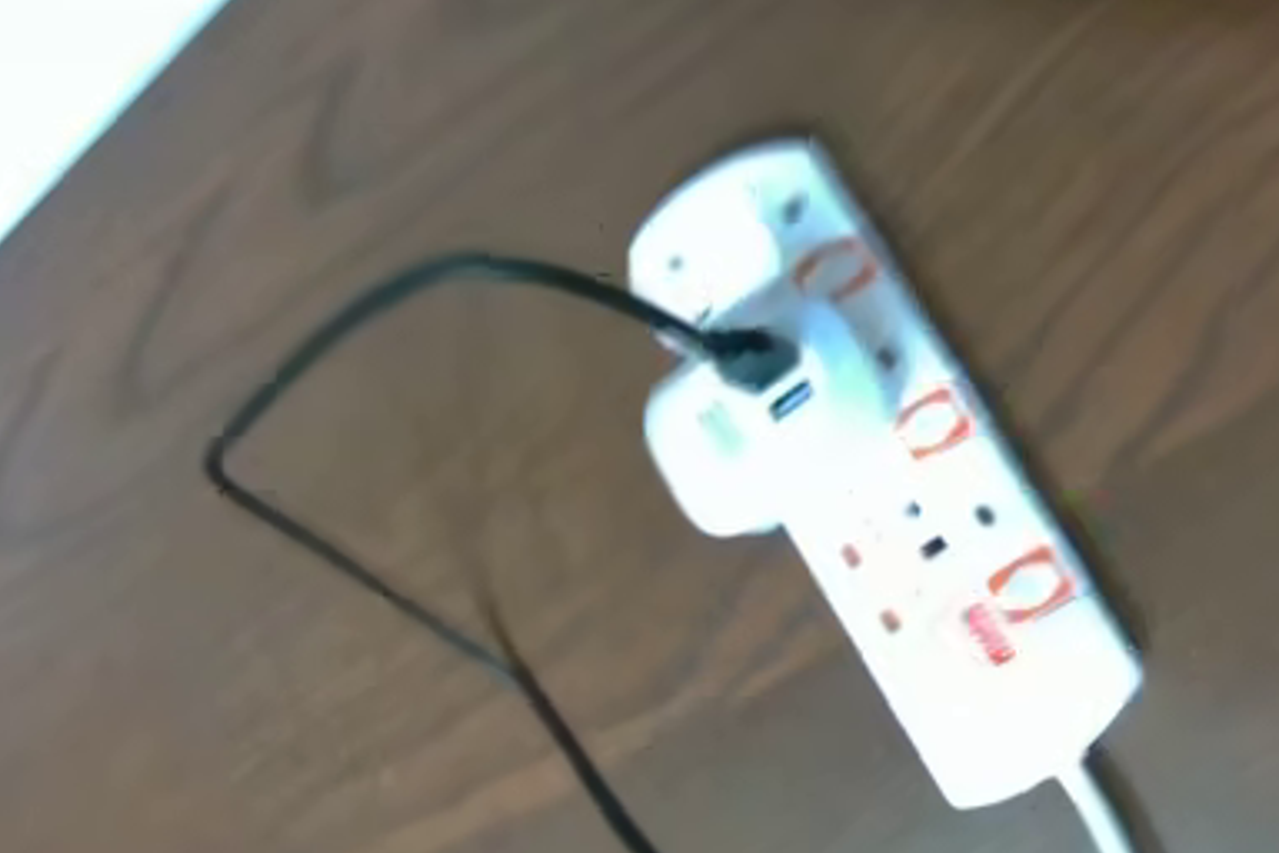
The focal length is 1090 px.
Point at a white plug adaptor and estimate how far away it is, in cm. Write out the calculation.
Pixel: (857, 458)
Opposite edges: (671, 199), (1039, 782)
Apparent span = sqrt((1039 - 671)^2 + (782 - 199)^2) = 689 px
Actual span ≈ 20.6 cm
Depth = focal length * actual span / apparent span = 1090 * 20.6 / 689 = 32.6 cm
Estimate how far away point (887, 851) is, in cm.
34.5
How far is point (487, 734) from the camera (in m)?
0.399
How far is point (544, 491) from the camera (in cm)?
38.9
